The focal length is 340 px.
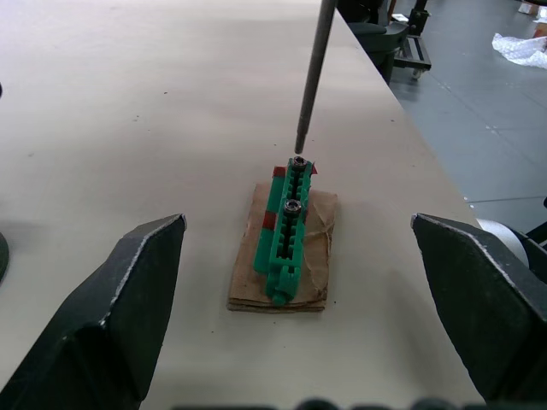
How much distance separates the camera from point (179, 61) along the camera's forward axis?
0.669ft

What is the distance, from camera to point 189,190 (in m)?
0.12

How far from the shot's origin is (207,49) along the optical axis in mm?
221

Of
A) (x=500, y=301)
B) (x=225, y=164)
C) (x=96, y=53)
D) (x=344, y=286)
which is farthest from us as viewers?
(x=96, y=53)

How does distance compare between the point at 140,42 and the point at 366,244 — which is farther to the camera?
the point at 140,42

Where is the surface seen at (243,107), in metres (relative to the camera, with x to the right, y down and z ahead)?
(-0.015, -0.047, 0.170)

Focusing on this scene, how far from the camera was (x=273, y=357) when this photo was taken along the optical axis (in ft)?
0.28

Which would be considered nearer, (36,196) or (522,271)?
(522,271)

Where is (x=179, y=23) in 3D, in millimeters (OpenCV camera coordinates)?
(-69, -133, 253)

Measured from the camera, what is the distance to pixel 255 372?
81 mm

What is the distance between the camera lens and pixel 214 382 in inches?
3.09

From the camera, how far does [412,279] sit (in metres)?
0.10

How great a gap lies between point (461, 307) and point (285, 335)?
42 mm

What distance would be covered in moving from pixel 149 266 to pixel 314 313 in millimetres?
45

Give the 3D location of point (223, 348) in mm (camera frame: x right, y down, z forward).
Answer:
(-12, 37, 85)

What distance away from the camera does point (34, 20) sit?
9.27 inches

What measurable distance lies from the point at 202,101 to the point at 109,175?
6.6 cm

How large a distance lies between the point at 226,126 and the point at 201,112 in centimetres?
1.8

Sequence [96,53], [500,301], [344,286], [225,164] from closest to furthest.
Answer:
[500,301]
[344,286]
[225,164]
[96,53]

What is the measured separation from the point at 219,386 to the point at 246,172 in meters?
0.08

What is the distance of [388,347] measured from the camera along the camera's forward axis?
87 mm

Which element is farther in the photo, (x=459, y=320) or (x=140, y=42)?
(x=140, y=42)

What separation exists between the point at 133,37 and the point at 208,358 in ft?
0.73
